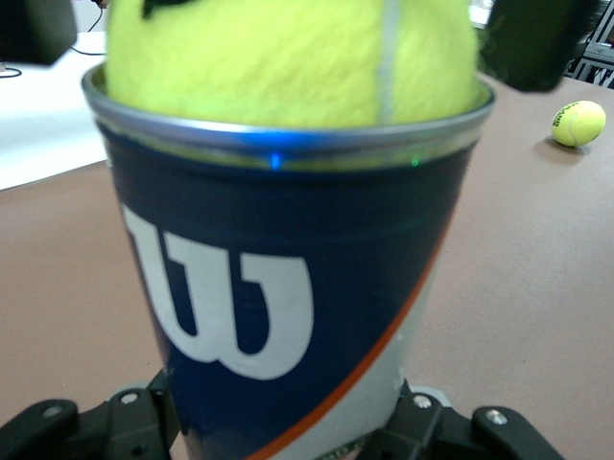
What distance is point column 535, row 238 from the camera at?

Roughly 391 millimetres.

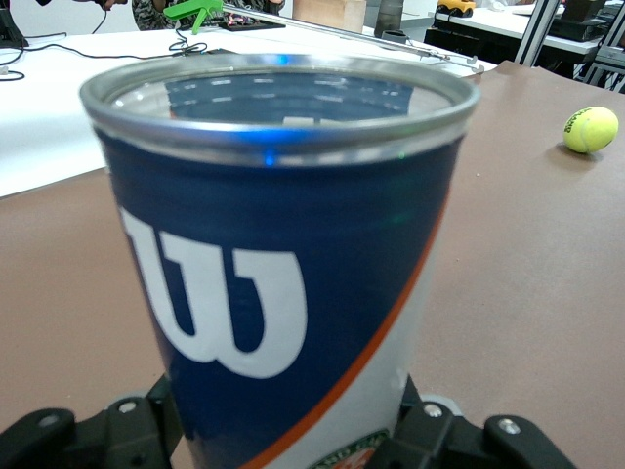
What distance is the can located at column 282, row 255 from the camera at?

Roughly 69 millimetres.

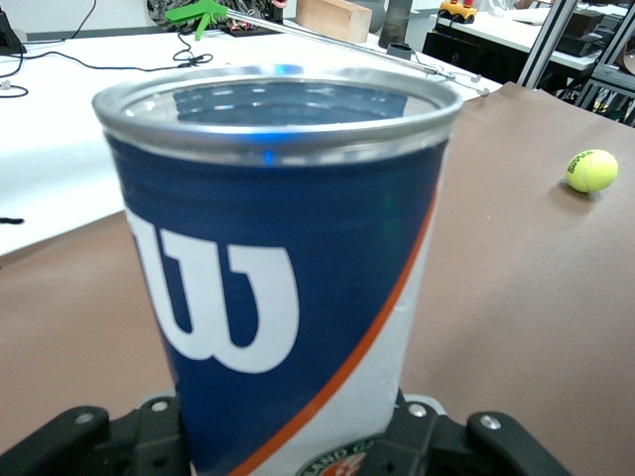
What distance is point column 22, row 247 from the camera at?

Roughly 387 millimetres.

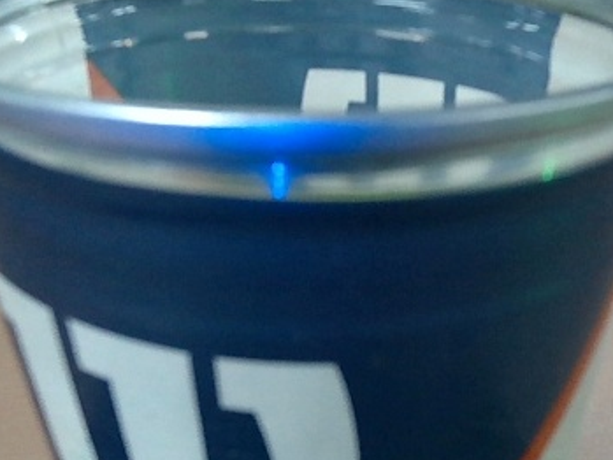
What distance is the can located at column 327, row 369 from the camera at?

Roughly 65 millimetres.

